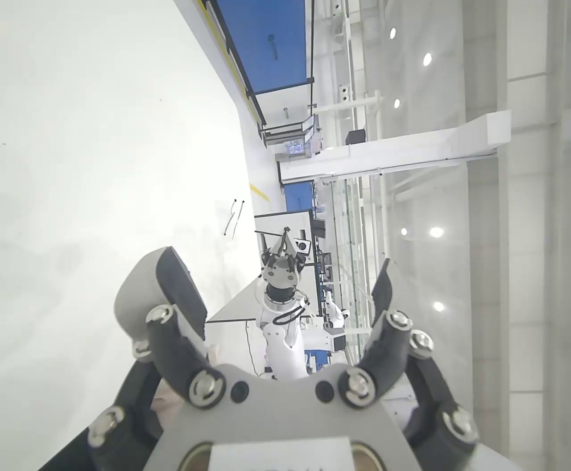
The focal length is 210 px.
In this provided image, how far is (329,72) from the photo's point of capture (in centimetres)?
371.5

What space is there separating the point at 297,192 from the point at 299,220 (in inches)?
127.00

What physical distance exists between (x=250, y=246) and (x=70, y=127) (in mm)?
561

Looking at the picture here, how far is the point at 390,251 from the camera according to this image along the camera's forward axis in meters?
4.275

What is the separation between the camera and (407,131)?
325.5 centimetres

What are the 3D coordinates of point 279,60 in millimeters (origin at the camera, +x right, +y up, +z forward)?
(-7, 2120, 2263)

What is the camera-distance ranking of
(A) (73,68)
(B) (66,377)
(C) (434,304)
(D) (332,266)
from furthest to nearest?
(D) (332,266)
(C) (434,304)
(A) (73,68)
(B) (66,377)

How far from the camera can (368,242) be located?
4.505 meters

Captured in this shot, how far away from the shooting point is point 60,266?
161mm

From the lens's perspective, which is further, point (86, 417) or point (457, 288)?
point (457, 288)

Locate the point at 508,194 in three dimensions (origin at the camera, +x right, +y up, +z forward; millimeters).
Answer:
(2234, 534, 1897)

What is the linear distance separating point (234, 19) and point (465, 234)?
3497 millimetres

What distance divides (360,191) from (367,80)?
6.549 ft

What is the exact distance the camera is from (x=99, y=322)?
0.612 ft

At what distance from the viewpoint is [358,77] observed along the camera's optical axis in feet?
12.197

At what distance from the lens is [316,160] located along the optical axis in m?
3.347

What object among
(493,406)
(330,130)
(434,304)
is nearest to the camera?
(493,406)

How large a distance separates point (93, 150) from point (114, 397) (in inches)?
9.51

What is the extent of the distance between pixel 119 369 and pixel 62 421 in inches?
2.34

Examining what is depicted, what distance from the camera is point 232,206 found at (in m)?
0.579

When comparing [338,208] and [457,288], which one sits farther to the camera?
[338,208]

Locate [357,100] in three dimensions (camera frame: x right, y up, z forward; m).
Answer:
(1.433, 2.744, 3.740)

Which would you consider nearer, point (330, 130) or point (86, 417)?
point (86, 417)
